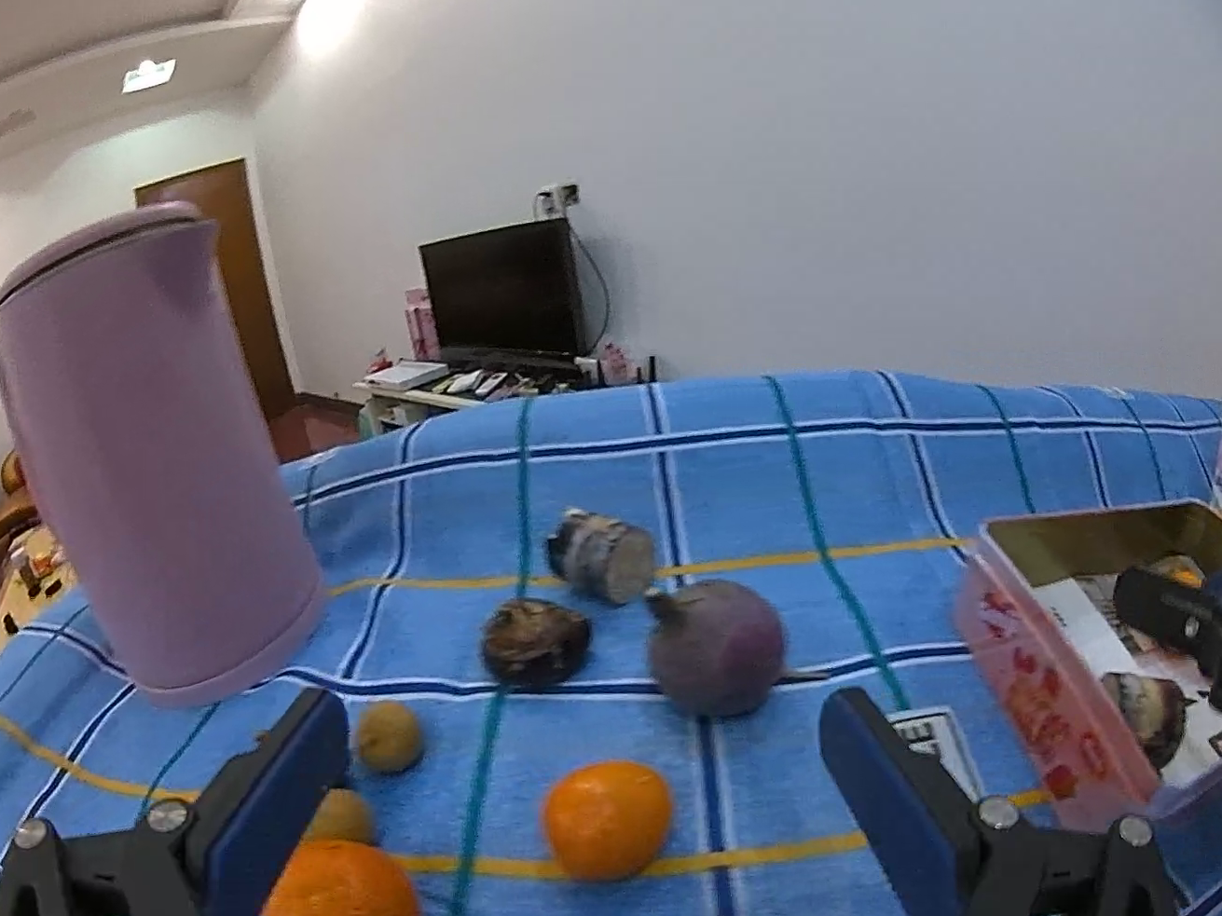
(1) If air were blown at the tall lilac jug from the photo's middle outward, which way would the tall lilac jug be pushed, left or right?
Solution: Left.
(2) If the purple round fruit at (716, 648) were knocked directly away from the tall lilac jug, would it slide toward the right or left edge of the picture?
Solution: Right.
